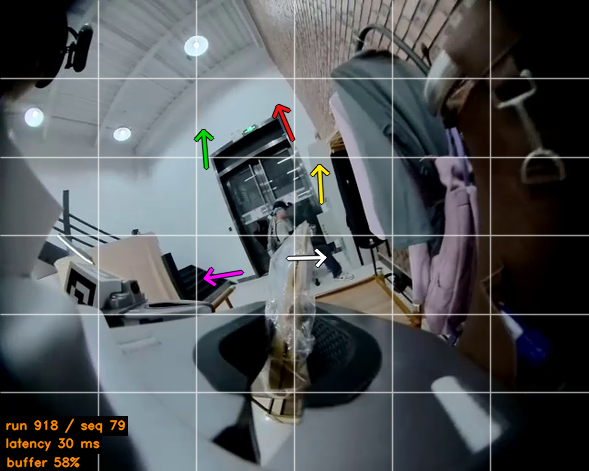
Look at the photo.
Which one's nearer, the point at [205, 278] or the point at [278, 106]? point at [278, 106]
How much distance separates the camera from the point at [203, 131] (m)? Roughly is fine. 2.7
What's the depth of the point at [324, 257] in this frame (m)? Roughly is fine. 1.8
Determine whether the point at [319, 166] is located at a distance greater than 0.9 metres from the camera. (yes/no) yes
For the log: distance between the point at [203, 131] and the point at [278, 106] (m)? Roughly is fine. 2.0
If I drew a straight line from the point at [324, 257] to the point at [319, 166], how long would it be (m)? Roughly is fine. 1.2
